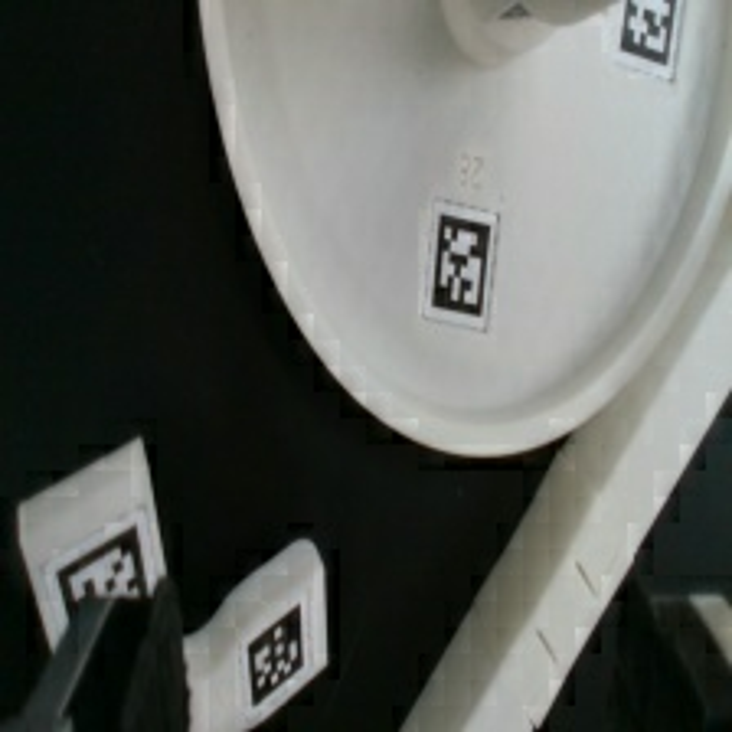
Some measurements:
Q1. Find the depth of the spot at pixel 400,557.
A) 14.7cm
B) 21.1cm
A1. B

Q2. Checking: how far is the spot at pixel 214,338 from my camera right now?
A) 39.0cm
B) 19.3cm
A2. B

Q3. For this image, determine the depth of the spot at pixel 665,468.
A) 19.2cm
B) 13.5cm
A3. A

Q4. What depth would a depth sensor at the camera report for the spot at pixel 661,367?
A) 81.0cm
B) 50.2cm
C) 31.2cm
D) 19.4cm
A4. D

Q5. How far off is the spot at pixel 214,338 from the spot at pixel 302,465?
A) 4.3cm
B) 18.5cm
C) 8.9cm
A5. A

Q6. Report the depth value at the spot at pixel 302,465.
A) 20.2cm
B) 6.7cm
C) 11.6cm
D) 3.8cm
A6. A

Q7. what depth is the spot at pixel 269,361 at
A) 28.9cm
B) 13.3cm
C) 19.6cm
D) 42.6cm
A7. C

